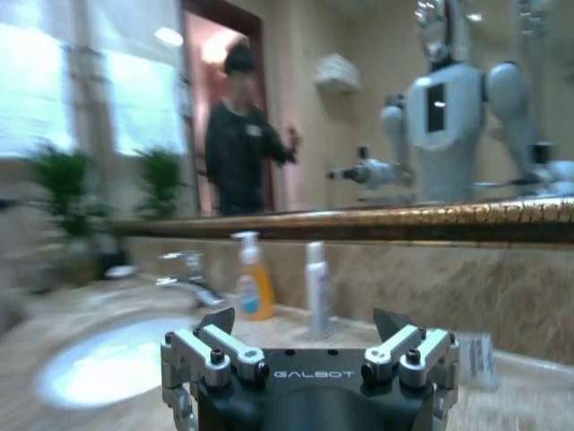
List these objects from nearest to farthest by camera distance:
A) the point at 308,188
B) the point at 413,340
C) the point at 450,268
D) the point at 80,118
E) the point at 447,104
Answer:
the point at 413,340 → the point at 450,268 → the point at 447,104 → the point at 80,118 → the point at 308,188

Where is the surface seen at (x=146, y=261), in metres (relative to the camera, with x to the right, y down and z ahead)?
(-0.578, 0.122, 1.180)

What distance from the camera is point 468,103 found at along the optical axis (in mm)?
1072

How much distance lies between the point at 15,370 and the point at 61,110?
4.197 ft

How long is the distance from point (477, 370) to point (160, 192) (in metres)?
1.42

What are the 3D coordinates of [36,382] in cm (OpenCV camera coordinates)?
(-50.4, 24.1, 58.0)

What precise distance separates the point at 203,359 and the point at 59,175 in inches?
58.02

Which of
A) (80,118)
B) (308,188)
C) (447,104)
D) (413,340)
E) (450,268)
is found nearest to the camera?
(413,340)

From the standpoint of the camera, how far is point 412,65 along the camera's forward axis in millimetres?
2777

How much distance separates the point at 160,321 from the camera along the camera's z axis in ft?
2.65

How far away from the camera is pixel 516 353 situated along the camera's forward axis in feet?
1.40

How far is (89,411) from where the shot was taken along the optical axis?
0.47m

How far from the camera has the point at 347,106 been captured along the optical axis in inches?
119.50

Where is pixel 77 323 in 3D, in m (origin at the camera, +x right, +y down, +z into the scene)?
(-0.618, 0.223, 0.847)

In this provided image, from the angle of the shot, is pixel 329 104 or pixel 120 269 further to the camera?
pixel 329 104

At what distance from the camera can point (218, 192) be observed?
1.84 m

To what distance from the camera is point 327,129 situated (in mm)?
2757

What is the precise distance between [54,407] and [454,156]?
1.28 metres

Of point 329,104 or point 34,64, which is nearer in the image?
point 34,64

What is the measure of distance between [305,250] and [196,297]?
1.195 feet

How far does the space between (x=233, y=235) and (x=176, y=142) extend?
1.31m

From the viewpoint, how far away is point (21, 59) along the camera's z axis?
1.43m

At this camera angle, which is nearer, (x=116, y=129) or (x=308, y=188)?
(x=116, y=129)
